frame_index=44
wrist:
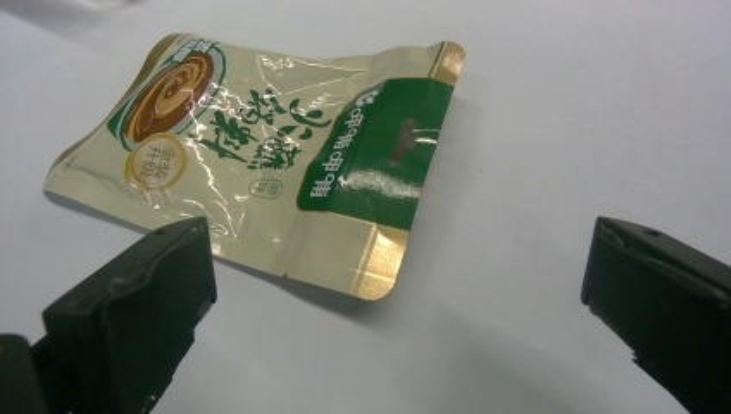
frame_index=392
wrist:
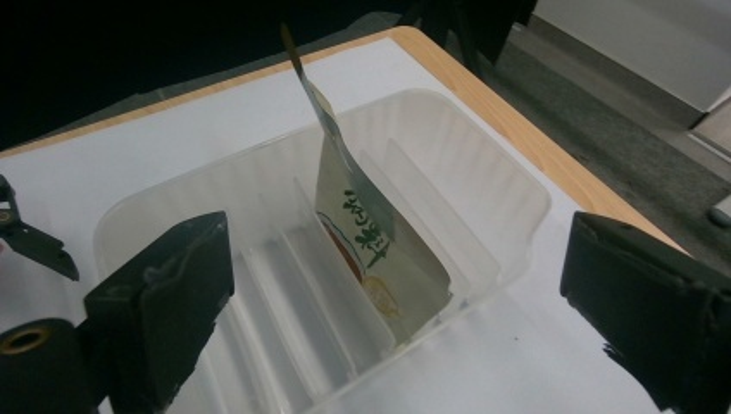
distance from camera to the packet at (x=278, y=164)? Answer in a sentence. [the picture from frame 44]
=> The depth of the packet at (x=278, y=164) is 16.9 cm.
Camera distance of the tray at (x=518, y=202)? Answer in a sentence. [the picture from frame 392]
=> The tray at (x=518, y=202) lies at roughly 24.1 cm from the camera.
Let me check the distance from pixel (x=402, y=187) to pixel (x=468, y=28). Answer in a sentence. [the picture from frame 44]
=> In the real scene, pixel (x=402, y=187) and pixel (x=468, y=28) are separated by 14.0 cm, point to point.
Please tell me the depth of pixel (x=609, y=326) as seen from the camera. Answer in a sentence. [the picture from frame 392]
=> Pixel (x=609, y=326) appears at a camera distance of 7.8 cm.
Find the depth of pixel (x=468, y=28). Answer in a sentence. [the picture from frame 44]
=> The distance between the lens and pixel (x=468, y=28) is 22.4 cm.
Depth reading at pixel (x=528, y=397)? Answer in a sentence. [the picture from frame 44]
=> The z-distance from the camera to pixel (x=528, y=397) is 12.0 cm.
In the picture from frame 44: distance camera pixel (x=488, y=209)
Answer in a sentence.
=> The scene depth at pixel (x=488, y=209) is 15.6 cm.
